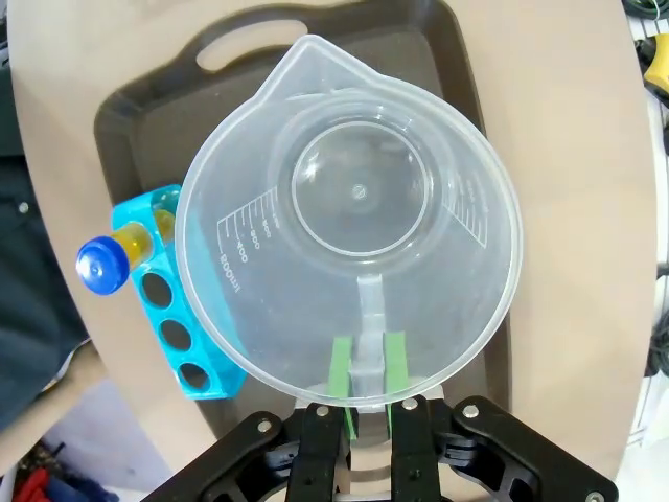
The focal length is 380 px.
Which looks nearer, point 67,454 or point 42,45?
point 42,45

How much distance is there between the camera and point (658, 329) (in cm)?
43.2

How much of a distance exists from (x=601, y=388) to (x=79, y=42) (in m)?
0.64

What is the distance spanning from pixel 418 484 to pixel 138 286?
0.811 ft

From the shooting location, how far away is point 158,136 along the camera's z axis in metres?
0.28

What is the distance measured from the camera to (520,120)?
25.7 cm

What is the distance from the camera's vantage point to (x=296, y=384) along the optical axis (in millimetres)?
112

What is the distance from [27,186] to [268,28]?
0.32 meters

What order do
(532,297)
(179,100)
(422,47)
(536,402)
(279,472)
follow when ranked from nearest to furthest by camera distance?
(279,472) < (422,47) < (179,100) < (532,297) < (536,402)

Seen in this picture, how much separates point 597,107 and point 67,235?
0.50 meters

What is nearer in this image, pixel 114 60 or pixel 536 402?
pixel 114 60

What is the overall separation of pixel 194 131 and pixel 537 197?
0.28 m

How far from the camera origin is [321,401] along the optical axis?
4.24 inches

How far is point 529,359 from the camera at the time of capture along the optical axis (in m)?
0.32

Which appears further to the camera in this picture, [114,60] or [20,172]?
[20,172]

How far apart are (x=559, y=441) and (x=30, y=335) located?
0.64 metres

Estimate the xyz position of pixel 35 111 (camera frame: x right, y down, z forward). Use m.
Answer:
(-0.306, -0.148, 0.278)

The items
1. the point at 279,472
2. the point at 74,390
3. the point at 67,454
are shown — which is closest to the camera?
the point at 279,472

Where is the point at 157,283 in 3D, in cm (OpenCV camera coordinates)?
(-13.2, 2.0, 25.8)

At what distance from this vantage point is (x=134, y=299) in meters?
0.33

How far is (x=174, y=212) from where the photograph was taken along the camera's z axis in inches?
10.41

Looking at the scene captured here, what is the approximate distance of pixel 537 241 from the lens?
286 mm

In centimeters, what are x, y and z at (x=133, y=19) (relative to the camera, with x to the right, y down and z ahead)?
(-17.4, -20.4, 24.8)
